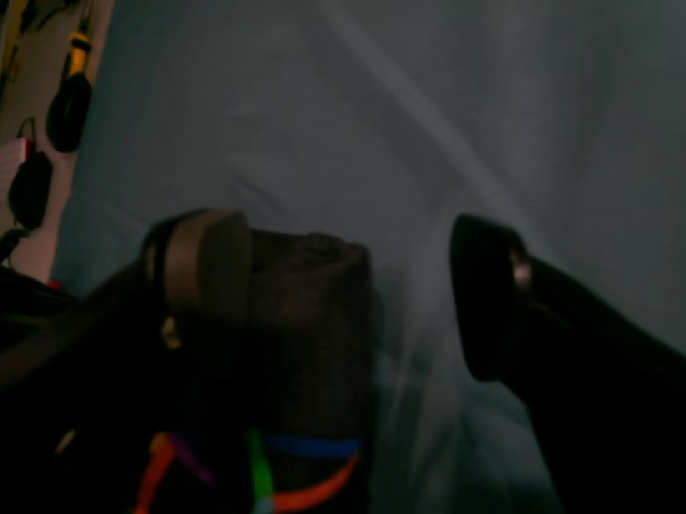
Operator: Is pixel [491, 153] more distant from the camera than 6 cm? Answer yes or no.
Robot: Yes
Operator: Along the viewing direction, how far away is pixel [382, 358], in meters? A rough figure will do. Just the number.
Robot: 0.17
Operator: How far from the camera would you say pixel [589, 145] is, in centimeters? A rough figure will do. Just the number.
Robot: 13
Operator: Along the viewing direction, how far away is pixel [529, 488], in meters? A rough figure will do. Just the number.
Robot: 0.13
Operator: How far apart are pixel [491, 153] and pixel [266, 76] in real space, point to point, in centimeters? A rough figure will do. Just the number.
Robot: 17
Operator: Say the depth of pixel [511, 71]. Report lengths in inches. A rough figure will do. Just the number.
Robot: 6
